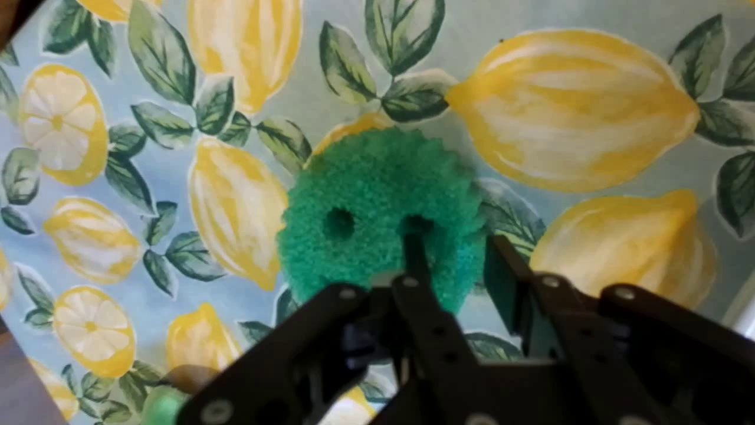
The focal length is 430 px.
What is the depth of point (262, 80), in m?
0.227
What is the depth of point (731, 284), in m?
0.182
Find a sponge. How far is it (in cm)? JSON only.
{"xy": [365, 195], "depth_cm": 18.5}
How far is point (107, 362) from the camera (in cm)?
32.6
